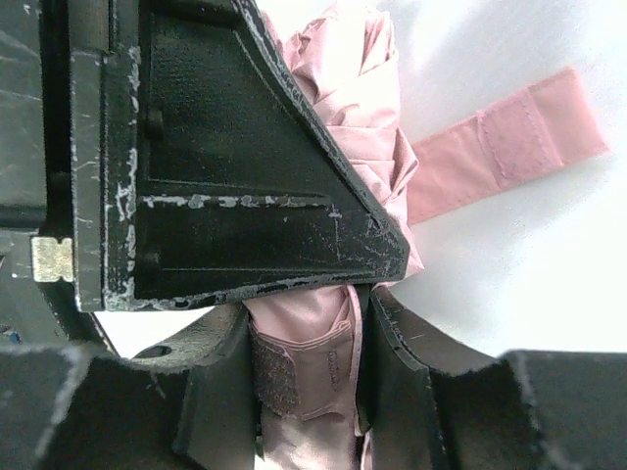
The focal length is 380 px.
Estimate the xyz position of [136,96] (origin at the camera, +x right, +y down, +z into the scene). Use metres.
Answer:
(-0.038, -0.030, 0.082)

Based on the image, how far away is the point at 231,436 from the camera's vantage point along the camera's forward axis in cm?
9.0

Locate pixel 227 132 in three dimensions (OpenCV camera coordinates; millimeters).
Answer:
(-21, -25, 93)

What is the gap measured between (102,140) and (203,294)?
4.1cm

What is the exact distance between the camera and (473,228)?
163 millimetres

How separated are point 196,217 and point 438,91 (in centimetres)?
12.4

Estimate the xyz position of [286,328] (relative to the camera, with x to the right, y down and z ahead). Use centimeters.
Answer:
(-0.8, 2.7, 11.3)

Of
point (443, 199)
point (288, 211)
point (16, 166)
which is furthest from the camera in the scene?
point (443, 199)

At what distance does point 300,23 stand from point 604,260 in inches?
6.65

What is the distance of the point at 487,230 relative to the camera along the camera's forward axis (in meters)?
0.160

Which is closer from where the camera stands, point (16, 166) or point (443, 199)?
point (16, 166)

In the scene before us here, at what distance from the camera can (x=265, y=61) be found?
0.297 feet

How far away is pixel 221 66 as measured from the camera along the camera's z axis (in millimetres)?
90

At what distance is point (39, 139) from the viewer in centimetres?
8.1

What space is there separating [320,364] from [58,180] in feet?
0.275

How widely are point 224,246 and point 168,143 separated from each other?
0.090 feet

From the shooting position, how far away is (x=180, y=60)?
87 millimetres

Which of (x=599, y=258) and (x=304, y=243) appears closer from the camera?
(x=304, y=243)

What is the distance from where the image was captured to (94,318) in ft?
0.909

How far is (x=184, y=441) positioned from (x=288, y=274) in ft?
0.162

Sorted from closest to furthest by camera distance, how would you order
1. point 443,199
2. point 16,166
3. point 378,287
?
point 16,166 < point 378,287 < point 443,199

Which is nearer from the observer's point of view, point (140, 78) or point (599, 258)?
point (140, 78)

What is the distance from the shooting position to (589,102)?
0.141m
